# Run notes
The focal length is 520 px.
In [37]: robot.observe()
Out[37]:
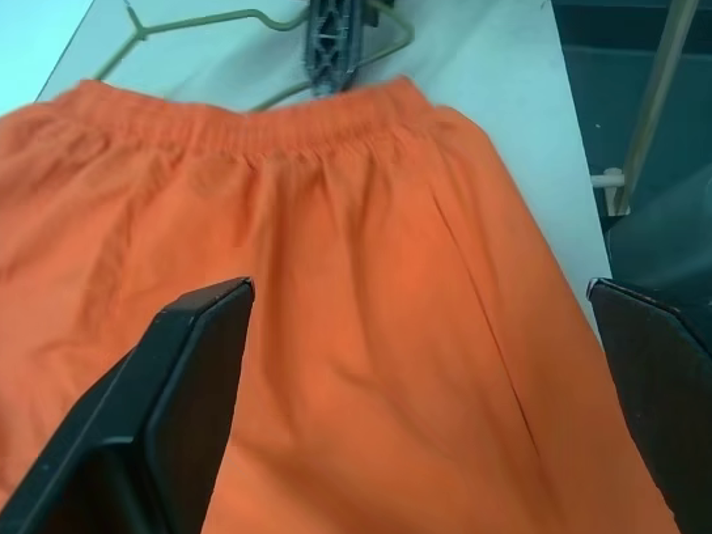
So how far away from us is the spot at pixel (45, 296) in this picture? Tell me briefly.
About 250 mm from the camera.

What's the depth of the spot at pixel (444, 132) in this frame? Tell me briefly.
That's 274 mm.

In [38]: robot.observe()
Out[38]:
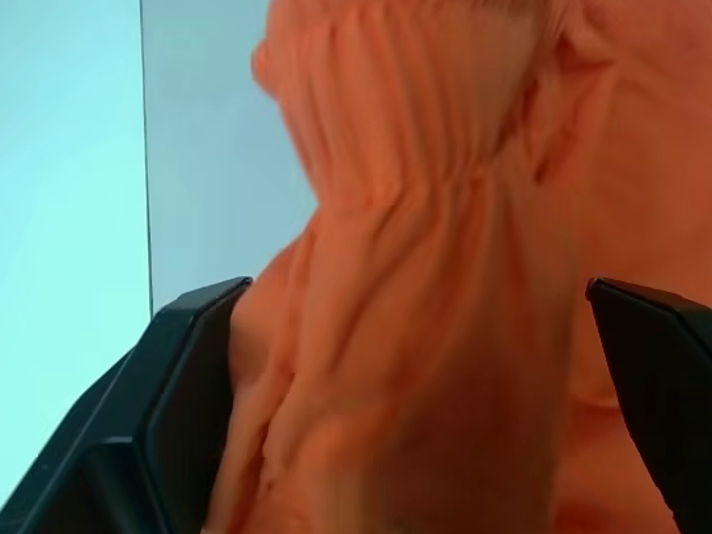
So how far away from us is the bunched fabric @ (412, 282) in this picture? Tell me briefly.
The camera is 73 mm from the bunched fabric @ (412, 282).

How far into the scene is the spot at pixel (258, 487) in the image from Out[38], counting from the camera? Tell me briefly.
77 mm from the camera.

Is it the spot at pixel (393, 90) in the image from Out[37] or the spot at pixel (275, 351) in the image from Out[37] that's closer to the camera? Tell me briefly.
the spot at pixel (275, 351) in the image from Out[37]

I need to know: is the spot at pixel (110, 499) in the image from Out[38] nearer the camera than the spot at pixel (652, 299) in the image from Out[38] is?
Yes

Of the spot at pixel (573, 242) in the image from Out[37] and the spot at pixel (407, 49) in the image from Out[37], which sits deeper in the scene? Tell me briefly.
The spot at pixel (407, 49) in the image from Out[37] sits farther back.

